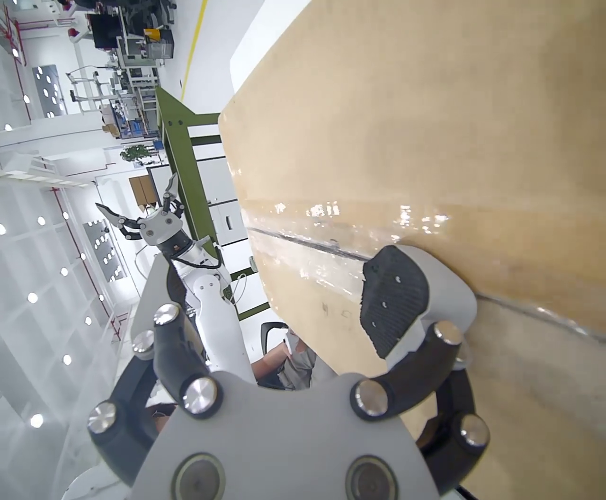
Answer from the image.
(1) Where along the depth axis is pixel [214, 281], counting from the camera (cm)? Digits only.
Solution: 45.2
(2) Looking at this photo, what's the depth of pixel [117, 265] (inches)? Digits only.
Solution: 228.3
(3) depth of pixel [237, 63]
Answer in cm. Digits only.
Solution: 49.5
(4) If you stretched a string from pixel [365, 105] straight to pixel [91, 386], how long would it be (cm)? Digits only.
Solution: 696.9
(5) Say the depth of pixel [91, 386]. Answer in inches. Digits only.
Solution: 176.9
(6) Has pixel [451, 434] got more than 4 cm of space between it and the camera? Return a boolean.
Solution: True
